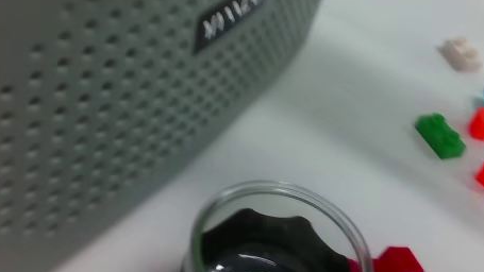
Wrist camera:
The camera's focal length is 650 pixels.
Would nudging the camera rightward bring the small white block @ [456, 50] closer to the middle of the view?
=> yes
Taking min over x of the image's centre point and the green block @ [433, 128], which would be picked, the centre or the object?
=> the centre
